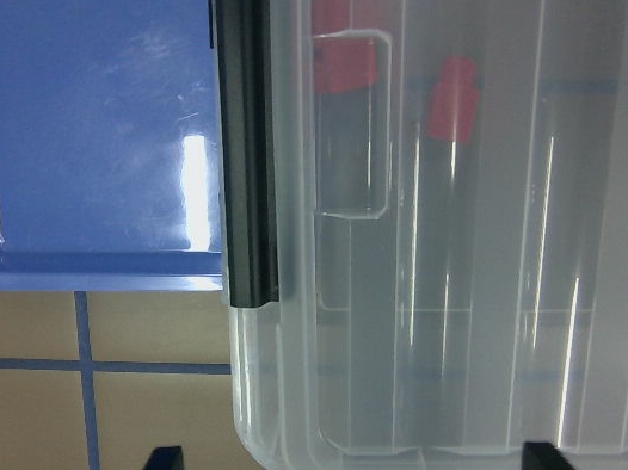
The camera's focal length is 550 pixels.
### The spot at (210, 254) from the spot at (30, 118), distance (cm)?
Estimated: 17 cm.

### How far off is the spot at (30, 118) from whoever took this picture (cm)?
42 cm from the camera.

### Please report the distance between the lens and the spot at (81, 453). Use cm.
48 cm, roughly.

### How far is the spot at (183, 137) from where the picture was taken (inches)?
Its depth is about 17 in.

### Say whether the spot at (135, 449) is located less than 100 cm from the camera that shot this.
yep

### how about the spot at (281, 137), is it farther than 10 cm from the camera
yep

